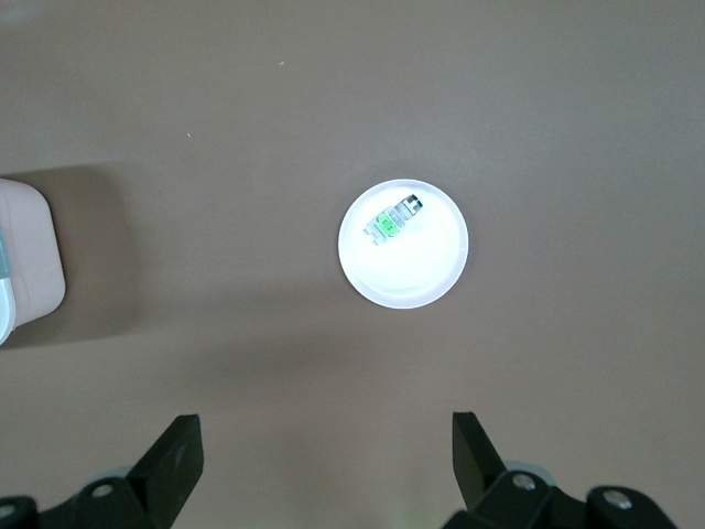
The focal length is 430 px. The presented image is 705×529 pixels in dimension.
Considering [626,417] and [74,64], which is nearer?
[74,64]

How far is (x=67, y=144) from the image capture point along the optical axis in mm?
617

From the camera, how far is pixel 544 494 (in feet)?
0.326

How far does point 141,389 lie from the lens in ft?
2.152

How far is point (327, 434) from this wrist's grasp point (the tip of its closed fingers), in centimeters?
53.5

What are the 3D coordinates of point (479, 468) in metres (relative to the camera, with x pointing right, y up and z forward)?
(0.034, -0.055, 0.114)

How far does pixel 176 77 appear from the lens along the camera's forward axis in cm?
60.3

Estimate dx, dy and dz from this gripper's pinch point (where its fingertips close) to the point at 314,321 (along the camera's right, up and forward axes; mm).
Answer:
(-50, -22, 475)

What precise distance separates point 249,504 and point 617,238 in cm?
69.4

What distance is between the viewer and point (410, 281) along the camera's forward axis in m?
0.626

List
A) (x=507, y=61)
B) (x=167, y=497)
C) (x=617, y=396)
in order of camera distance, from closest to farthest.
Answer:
(x=167, y=497)
(x=507, y=61)
(x=617, y=396)

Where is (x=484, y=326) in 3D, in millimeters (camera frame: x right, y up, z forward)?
(192, -90, 634)

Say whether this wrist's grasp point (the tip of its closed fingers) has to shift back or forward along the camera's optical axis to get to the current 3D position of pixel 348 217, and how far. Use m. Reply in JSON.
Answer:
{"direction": "forward", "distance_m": 0.444}

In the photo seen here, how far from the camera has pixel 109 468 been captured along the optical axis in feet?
2.203

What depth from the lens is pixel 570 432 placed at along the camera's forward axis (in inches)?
25.59

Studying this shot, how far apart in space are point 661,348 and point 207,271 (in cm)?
68.8

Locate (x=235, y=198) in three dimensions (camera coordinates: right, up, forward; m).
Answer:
(-0.175, 0.098, 0.621)

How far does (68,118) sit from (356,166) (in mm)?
423

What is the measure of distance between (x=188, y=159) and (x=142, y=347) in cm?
29.4

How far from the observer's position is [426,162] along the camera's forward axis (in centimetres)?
61.0

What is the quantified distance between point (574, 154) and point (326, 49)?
0.382 metres

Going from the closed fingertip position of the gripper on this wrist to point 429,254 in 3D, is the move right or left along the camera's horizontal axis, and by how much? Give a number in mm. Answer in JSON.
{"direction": "right", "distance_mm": 118}

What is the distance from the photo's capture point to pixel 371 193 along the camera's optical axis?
60.3 cm

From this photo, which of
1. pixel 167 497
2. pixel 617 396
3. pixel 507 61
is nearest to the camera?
pixel 167 497

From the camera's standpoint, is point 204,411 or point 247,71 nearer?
point 247,71

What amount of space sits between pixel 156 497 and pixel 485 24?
660 millimetres

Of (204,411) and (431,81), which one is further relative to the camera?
(204,411)
